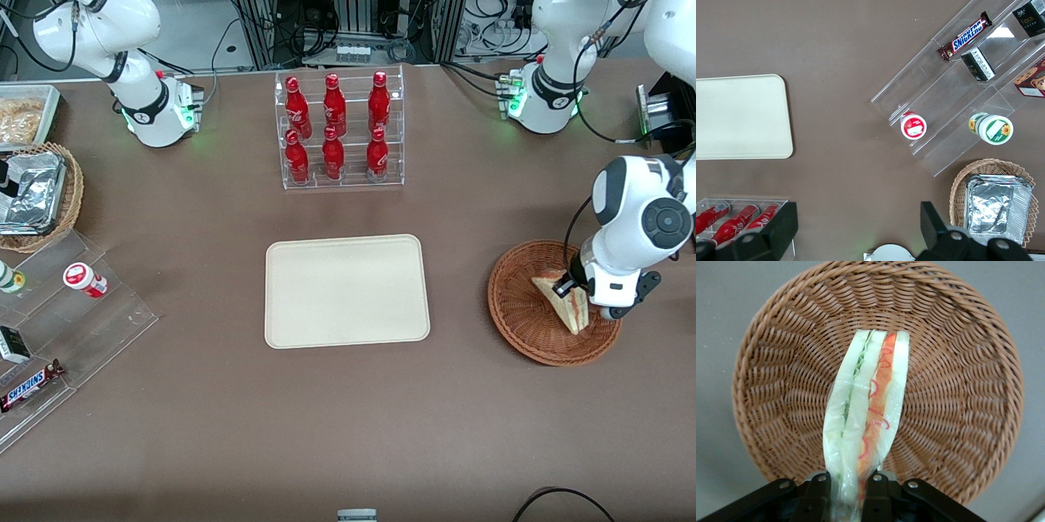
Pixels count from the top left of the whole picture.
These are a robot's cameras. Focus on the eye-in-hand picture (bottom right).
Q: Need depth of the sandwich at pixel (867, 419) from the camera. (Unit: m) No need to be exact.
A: about 0.14 metres
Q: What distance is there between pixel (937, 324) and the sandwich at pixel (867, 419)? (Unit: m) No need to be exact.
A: about 0.14 metres
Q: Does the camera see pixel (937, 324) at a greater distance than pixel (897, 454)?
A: nope
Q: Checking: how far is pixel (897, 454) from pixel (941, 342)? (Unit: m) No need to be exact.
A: about 0.15 metres
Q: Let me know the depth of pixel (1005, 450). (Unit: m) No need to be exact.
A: about 0.21 metres
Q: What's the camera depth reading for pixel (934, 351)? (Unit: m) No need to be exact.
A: about 0.24 metres
